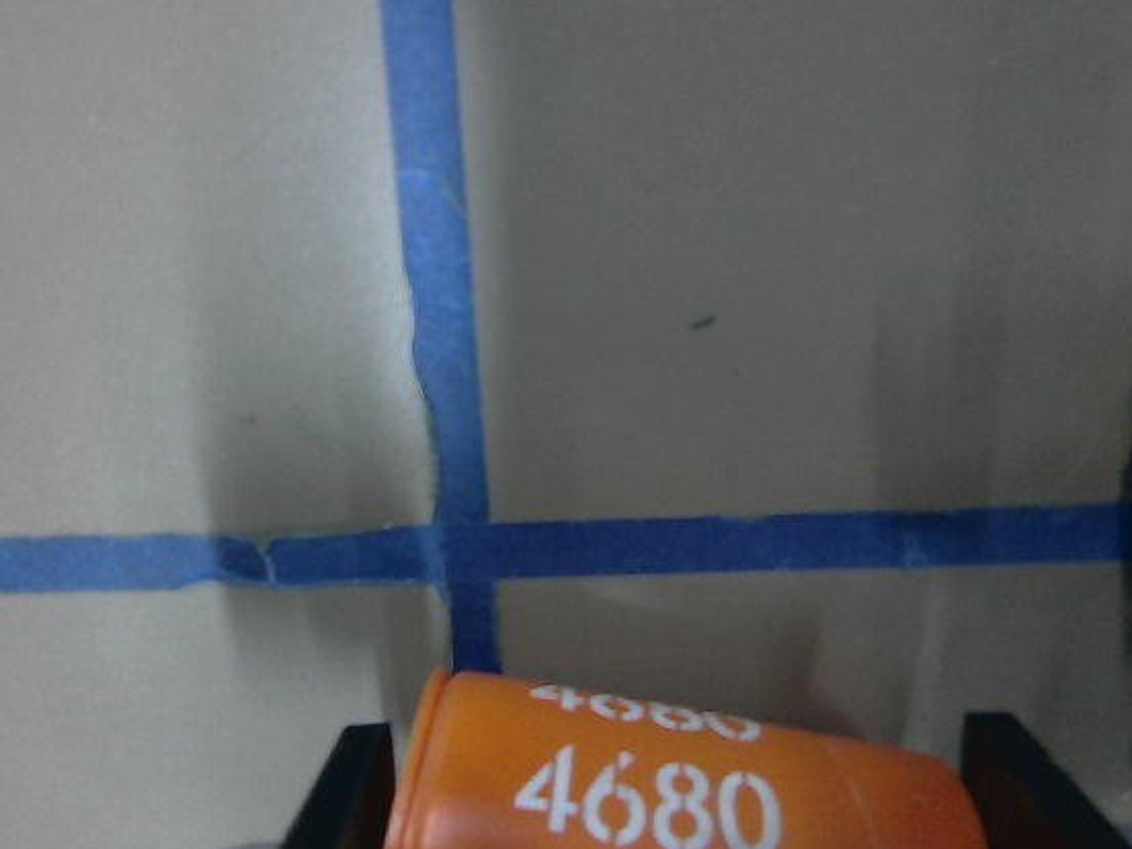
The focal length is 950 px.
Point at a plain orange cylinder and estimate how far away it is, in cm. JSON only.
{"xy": [538, 786], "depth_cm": 11.5}
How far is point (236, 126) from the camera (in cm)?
13.4
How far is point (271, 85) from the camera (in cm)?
13.3
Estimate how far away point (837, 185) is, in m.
0.135
